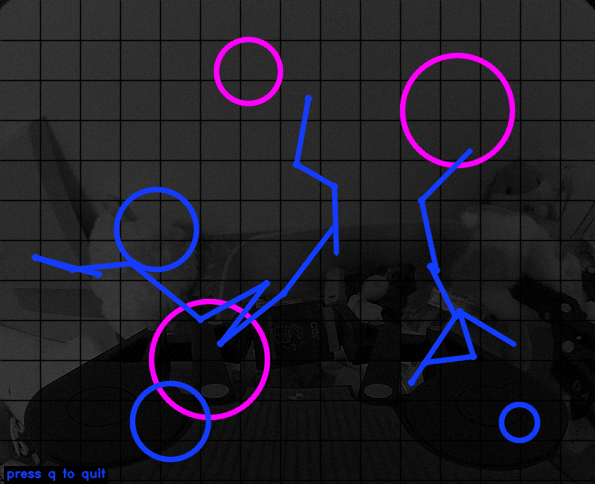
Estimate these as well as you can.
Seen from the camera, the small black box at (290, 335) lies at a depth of 4.6 inches.
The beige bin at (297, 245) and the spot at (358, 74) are 7.8 inches apart.
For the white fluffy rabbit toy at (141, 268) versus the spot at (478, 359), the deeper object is the white fluffy rabbit toy at (141, 268).
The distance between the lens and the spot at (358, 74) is 9.9 inches.
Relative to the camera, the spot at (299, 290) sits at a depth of 13.2 inches.
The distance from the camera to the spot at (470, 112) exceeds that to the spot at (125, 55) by 2.9 inches.
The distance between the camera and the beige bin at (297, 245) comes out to 11.9 inches.
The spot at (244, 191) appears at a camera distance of 14.1 inches.
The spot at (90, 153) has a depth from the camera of 11.0 inches.
